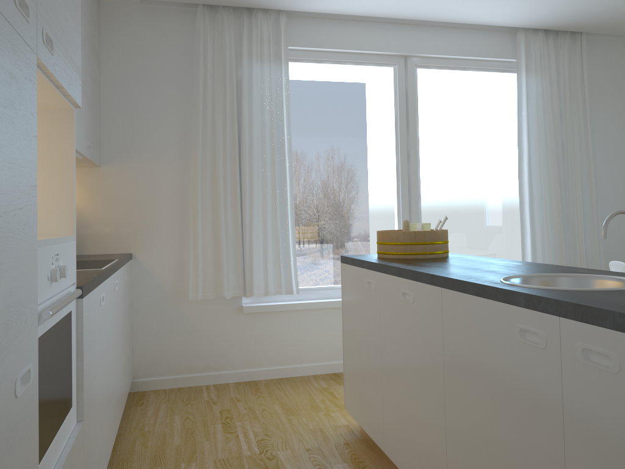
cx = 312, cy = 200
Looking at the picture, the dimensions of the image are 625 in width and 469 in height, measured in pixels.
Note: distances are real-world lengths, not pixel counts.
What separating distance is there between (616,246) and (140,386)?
13.3 feet

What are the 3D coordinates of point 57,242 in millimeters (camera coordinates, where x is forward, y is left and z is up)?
(1528, 722, -118)

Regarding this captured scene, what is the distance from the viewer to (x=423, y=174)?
4.41 metres

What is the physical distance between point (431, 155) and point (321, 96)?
103 cm

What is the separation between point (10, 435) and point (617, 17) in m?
4.82

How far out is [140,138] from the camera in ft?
12.5

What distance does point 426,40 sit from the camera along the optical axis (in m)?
4.36

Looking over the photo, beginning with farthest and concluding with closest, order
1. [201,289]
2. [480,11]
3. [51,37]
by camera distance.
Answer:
[480,11] → [201,289] → [51,37]

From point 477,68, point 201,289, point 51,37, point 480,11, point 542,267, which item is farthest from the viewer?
point 477,68

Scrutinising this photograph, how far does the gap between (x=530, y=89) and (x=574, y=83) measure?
0.43 m

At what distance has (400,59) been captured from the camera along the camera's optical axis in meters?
4.36

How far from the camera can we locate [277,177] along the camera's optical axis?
3931 mm

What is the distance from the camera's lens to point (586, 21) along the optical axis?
172 inches

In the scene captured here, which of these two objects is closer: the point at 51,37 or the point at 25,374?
the point at 25,374

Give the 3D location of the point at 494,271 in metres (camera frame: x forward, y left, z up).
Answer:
(1.99, -0.67, -0.26)

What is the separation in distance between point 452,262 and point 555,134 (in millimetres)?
2690

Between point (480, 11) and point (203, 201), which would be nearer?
point (203, 201)

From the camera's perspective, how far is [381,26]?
4.27m

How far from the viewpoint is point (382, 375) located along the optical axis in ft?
7.99

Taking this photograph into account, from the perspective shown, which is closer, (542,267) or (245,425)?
(542,267)

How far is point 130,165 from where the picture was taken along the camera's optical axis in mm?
3772

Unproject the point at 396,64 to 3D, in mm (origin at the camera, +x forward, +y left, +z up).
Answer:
(4375, -680, 1101)

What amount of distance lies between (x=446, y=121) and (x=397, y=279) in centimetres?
254
